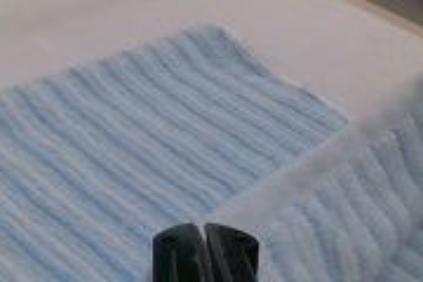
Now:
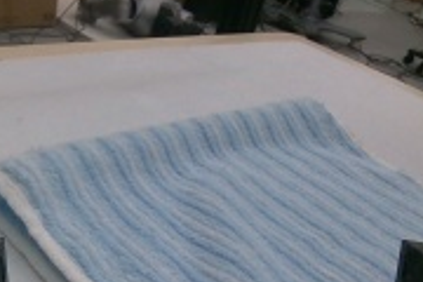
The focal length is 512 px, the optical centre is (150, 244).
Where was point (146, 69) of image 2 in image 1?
out of view
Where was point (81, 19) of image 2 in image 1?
out of view
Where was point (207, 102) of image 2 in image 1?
[122, 38]
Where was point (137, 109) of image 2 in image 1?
[33, 57]
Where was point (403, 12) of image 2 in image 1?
out of view
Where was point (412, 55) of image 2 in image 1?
out of view
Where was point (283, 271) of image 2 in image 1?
hidden
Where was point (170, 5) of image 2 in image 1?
out of view
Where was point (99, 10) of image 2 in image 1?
out of view
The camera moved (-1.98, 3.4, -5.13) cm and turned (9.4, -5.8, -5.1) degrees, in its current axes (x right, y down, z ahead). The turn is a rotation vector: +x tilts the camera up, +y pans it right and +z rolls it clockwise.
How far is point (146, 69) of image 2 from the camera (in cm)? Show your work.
Same point in image 1: out of view, so can't triangulate
Depth ≈ 43.5 cm
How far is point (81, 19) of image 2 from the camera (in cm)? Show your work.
Same point in image 1: out of view, so can't triangulate
Depth ≈ 253.2 cm
